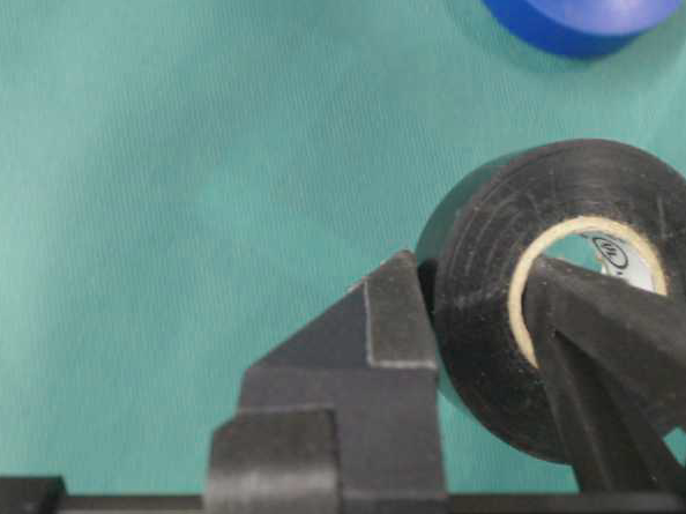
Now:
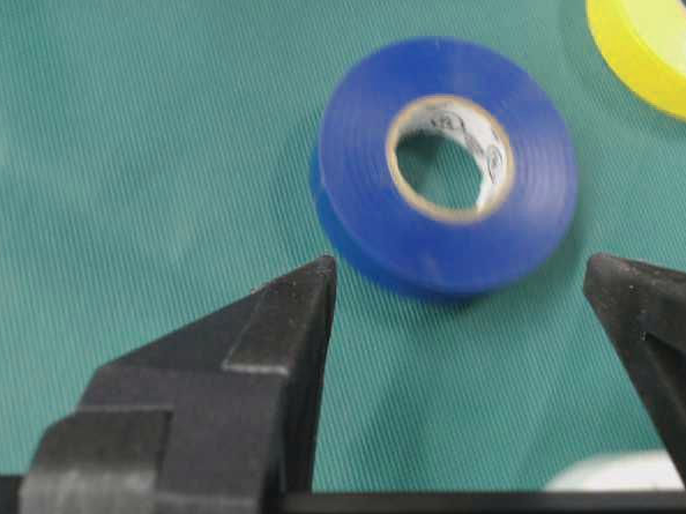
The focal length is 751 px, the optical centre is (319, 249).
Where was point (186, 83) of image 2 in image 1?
out of view
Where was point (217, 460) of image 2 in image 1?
on the gripper
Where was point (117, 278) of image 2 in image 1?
[300, 10]
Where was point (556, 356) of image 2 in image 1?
[657, 117]
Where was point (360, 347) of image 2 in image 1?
[497, 89]
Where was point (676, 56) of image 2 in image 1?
out of view
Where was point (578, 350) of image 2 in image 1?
[676, 115]
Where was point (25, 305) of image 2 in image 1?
[226, 22]
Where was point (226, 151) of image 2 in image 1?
out of view
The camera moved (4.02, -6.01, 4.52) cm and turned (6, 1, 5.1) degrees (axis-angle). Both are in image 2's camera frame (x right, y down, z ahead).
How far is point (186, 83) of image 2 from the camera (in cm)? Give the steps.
Match in image 1: out of view, so can't triangulate
Depth by eye ≈ 23.0 cm
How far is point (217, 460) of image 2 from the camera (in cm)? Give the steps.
Match in image 1: it moves with the camera, so can't triangulate
Depth by eye ≈ 7.6 cm
